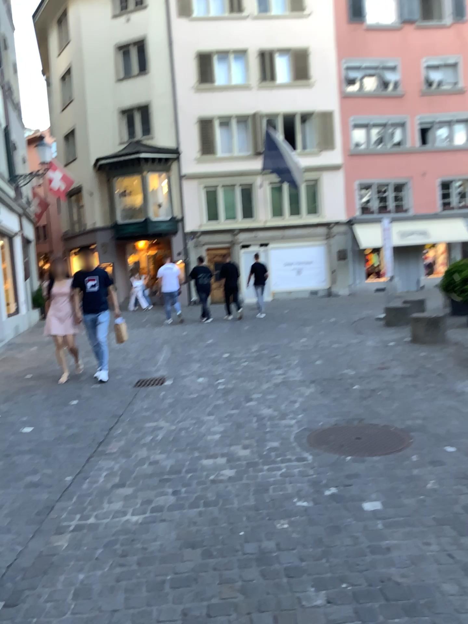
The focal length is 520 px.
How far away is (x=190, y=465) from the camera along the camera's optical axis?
3.42 m

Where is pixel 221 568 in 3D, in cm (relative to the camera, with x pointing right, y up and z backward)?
(-5, -113, -222)

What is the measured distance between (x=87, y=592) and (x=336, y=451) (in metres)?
1.85

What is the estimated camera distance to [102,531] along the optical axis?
104 inches

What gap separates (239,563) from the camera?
2.24 meters

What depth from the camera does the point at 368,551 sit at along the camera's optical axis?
2236mm

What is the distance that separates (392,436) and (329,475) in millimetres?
797

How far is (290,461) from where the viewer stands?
335cm

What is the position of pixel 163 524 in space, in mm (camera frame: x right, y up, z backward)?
(-357, -1124, -2652)

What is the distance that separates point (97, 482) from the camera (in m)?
3.27

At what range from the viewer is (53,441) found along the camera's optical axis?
163 inches

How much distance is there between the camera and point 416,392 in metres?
4.61

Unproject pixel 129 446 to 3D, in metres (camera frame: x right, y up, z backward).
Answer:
(-0.79, -1.07, -3.93)

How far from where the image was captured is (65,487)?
323 cm

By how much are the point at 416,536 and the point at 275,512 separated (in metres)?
0.70
